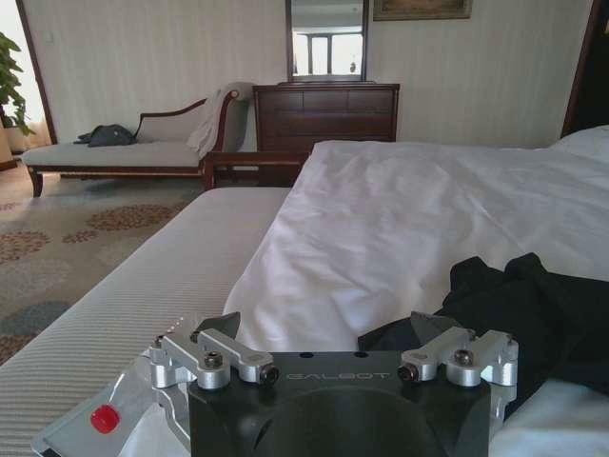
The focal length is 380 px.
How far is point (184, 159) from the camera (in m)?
2.92
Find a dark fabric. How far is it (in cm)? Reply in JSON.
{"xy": [105, 135], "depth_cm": 328.1}
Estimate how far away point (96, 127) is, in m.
3.41
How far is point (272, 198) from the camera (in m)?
1.49
